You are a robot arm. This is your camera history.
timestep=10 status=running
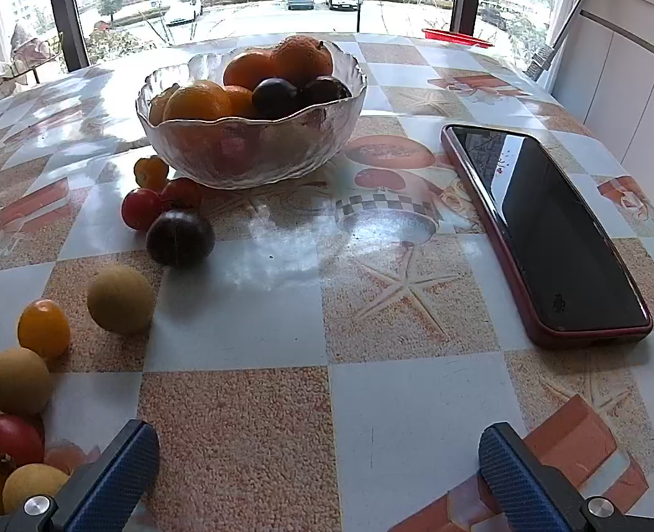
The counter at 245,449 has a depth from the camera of 4 inches.
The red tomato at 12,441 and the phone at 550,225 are 10 inches apart.
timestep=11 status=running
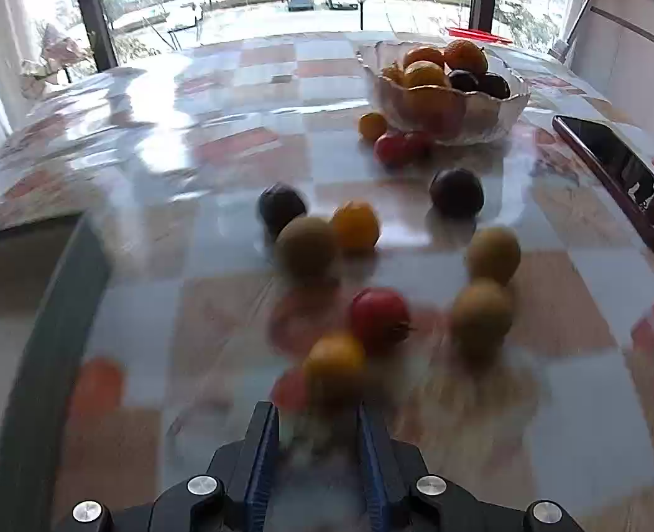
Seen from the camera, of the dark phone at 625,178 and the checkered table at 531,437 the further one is the dark phone.
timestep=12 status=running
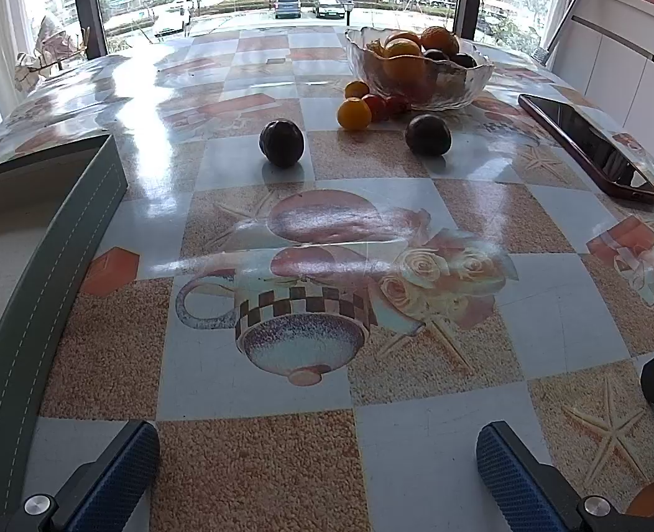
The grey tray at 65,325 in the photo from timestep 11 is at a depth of 5 inches.
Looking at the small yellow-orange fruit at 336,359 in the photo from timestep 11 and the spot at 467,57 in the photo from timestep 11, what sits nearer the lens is the small yellow-orange fruit at 336,359 in the photo from timestep 11.
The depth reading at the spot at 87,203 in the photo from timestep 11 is 9 inches.
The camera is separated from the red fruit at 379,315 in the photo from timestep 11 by 5 inches.
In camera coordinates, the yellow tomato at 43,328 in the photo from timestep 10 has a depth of 5 inches.
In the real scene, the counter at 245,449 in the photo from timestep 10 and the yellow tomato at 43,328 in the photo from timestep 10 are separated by 4 inches, point to point.
